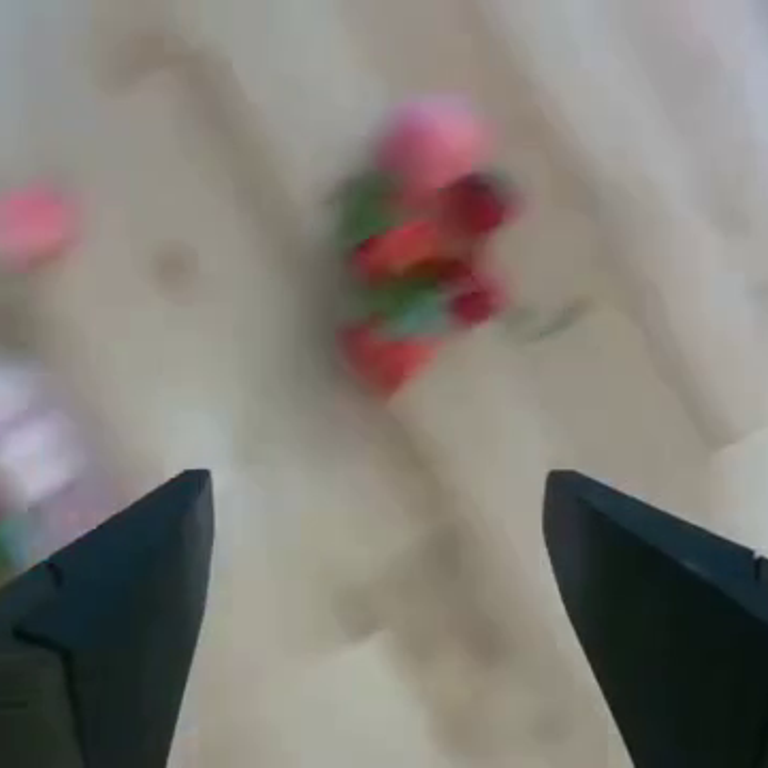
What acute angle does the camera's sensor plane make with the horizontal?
4°
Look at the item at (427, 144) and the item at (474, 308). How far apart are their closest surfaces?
3.5 cm
